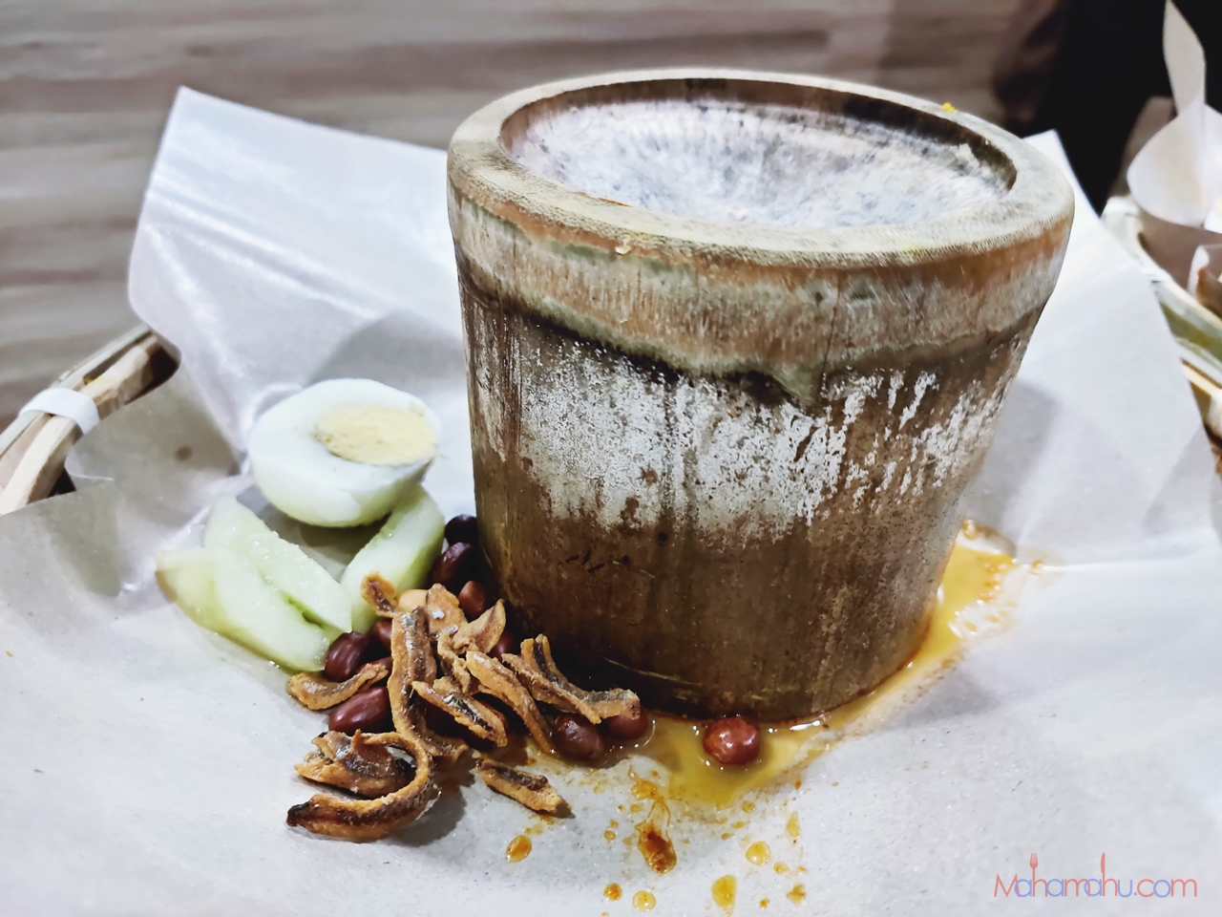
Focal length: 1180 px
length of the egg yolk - 29 millimetres
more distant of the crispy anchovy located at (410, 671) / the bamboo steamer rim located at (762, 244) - the crispy anchovy
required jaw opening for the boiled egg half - 45 millimetres
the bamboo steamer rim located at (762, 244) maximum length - 108 millimetres
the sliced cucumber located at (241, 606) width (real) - 15 millimetres
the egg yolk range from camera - 280 millimetres
